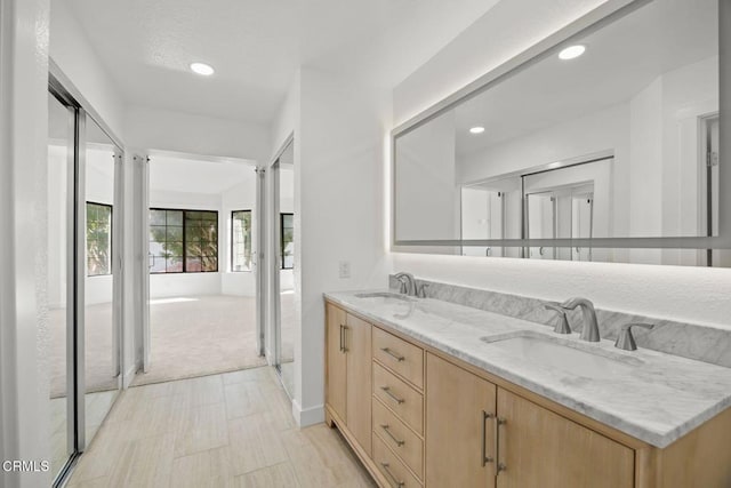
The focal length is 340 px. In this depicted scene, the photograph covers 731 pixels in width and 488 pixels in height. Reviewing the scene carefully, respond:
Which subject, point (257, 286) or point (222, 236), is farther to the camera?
point (222, 236)

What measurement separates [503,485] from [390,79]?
2.49 meters

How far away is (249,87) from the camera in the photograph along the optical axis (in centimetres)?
272

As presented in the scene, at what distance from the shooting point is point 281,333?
327 cm

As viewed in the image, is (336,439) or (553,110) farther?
(336,439)

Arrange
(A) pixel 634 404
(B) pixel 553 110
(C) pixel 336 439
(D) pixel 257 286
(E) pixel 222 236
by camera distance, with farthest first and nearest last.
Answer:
(E) pixel 222 236, (D) pixel 257 286, (C) pixel 336 439, (B) pixel 553 110, (A) pixel 634 404

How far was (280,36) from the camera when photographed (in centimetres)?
204

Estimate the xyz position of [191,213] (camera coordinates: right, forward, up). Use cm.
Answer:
(-417, 812, 74)

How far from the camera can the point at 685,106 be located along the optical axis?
3.61 ft

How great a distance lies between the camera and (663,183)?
1159mm

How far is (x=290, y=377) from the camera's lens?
9.22 ft

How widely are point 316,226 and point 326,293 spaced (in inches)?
18.6

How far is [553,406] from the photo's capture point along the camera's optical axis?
0.85 meters

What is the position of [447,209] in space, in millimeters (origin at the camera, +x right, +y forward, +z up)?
(525, 2184, 220)

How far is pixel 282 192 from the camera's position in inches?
132

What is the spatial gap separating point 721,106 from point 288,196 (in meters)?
2.92

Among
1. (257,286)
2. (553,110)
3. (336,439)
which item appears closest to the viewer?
(553,110)

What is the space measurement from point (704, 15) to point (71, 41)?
2.77 metres

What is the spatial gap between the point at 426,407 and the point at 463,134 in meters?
1.50

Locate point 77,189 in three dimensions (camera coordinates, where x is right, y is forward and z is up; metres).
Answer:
(-1.67, 1.97, 0.32)

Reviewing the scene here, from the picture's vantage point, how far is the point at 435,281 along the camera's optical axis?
90.0 inches

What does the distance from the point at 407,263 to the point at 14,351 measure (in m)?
2.11

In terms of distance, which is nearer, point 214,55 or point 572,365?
point 572,365
